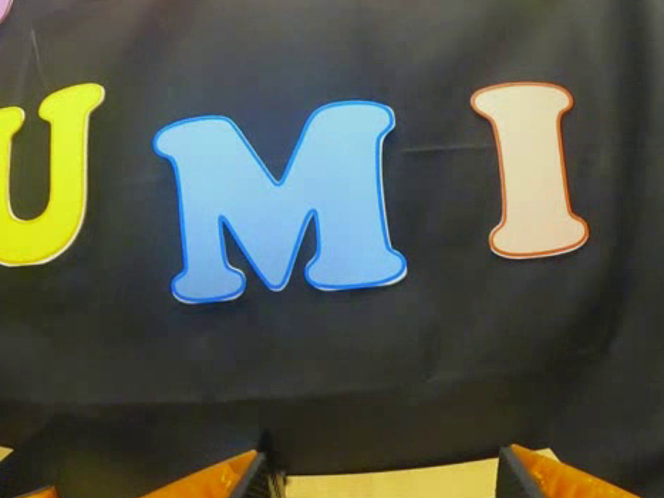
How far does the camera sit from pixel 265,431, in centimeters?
54.7 centimeters.
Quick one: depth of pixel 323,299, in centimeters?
62.6 centimeters.
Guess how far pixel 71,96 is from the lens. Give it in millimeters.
603 millimeters.
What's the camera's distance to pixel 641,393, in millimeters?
583 millimeters.
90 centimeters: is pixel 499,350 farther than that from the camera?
No.
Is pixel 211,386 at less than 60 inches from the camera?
Yes.
